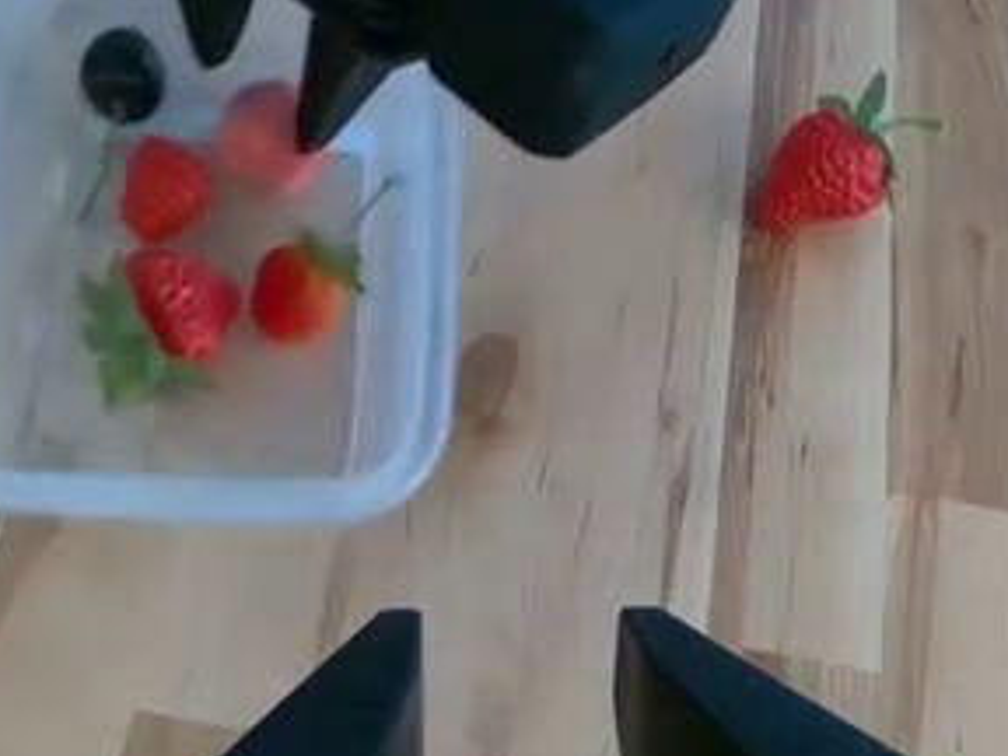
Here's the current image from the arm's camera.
- Starting at the middle of the photo, does the path to the dark round berry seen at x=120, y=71 head towards or away from the right border?
- away from
- Which vertical rule-of-thirds line is the dark round berry farther from: left or right?
- right
